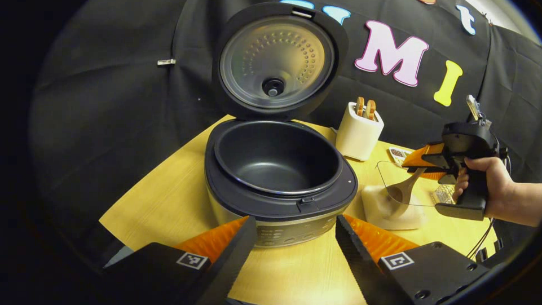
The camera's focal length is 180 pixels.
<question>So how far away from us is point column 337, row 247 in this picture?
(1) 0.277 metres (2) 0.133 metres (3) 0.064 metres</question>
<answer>(1) 0.277 metres</answer>
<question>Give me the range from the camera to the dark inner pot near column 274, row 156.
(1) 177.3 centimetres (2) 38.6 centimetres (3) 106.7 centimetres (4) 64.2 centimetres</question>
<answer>(2) 38.6 centimetres</answer>
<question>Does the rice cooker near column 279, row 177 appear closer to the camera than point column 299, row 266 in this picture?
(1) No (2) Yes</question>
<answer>(1) No</answer>
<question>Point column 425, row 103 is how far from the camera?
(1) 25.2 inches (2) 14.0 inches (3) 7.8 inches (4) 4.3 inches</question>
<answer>(1) 25.2 inches</answer>
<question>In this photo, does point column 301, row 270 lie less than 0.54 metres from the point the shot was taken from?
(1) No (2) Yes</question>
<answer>(2) Yes</answer>
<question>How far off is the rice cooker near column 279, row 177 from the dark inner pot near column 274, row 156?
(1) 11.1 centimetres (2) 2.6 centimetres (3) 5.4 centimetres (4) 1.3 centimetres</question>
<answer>(3) 5.4 centimetres</answer>
